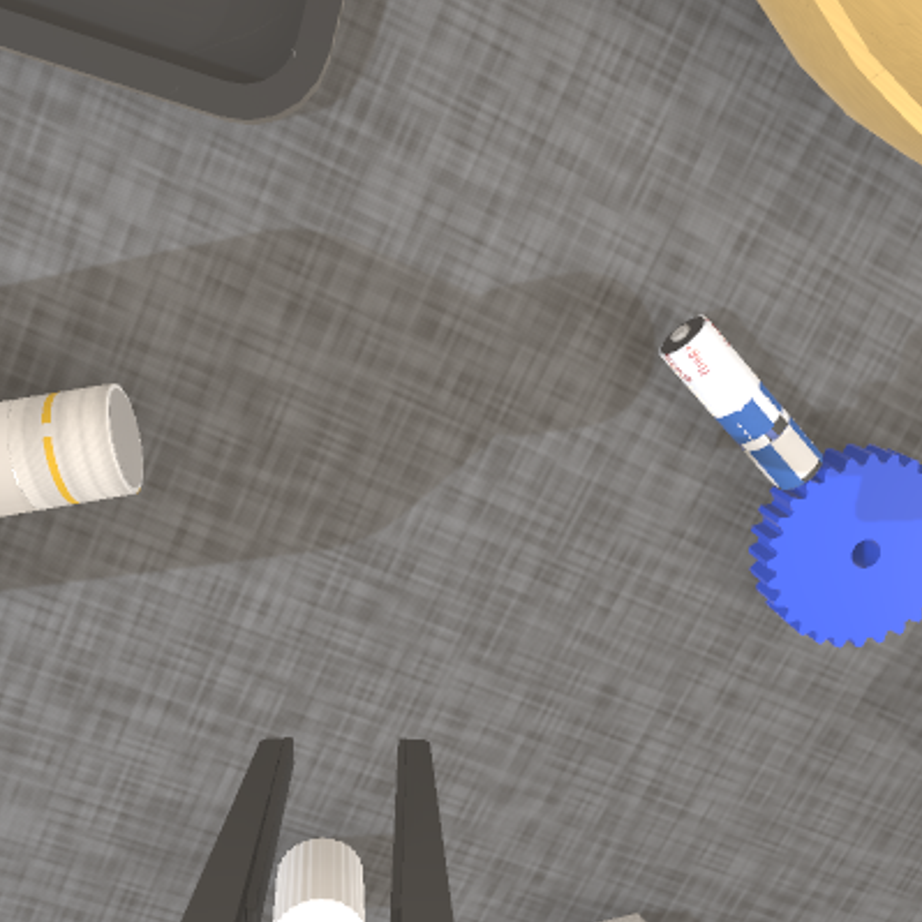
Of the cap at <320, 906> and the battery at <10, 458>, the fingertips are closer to the battery.
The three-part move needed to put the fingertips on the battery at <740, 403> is 3.5 inches right, 0.7 inches up and 4.4 inches forward.
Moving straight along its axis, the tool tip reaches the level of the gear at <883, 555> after 4.6 inches.
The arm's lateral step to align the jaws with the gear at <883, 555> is 5.3 inches right.
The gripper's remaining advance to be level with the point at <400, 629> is 4.4 inches.
